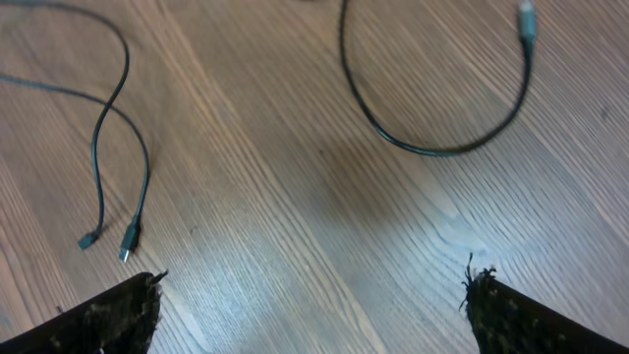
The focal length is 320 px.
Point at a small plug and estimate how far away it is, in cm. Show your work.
Position in the image: (132, 235)
Endpoints: (123, 260), (139, 218)
Apparent size = sqrt((139 - 123)^2 + (260 - 218)^2) = 45 px
Physical size: about 5.1 cm
Depth = focal length * physical size / apparent size = 320 * 5.1 / 45 = 36.3 cm
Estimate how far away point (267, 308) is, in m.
0.32
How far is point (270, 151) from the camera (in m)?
0.32
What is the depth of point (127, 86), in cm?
35.7
